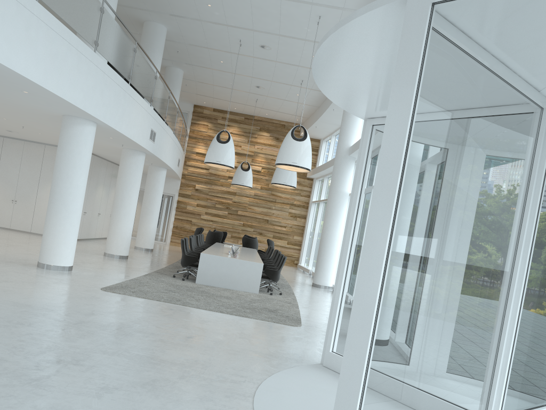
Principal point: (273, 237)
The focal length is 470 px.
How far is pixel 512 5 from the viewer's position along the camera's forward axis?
251 cm

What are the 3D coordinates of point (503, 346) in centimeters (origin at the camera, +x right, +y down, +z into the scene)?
(118, 55, 241)

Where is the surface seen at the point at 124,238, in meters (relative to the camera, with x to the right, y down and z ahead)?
(-4.20, 0.03, 13.38)

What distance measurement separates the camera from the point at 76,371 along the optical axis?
427 centimetres

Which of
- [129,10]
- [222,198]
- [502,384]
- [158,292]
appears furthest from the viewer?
[222,198]

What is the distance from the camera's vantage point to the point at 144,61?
11.4 metres

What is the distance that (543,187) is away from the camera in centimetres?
238

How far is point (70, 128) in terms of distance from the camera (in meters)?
9.40

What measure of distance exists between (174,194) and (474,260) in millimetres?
20780

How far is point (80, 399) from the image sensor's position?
12.1ft

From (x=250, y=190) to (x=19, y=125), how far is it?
451 inches

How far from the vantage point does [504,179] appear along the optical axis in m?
2.47

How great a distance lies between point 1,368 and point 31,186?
1361 centimetres

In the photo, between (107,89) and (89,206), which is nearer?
(107,89)

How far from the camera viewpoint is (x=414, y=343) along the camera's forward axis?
8.73 feet

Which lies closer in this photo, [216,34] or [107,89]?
[107,89]

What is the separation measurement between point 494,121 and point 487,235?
61 centimetres

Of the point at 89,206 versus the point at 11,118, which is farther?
the point at 89,206

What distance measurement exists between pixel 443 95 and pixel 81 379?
3610mm

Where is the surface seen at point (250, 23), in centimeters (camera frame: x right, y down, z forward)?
(-59, -552, 1222)

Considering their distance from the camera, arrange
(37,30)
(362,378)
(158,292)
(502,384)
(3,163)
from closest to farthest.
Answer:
(502,384) < (362,378) < (37,30) < (158,292) < (3,163)

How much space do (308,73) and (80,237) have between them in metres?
9.68

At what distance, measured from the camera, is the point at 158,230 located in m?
22.4
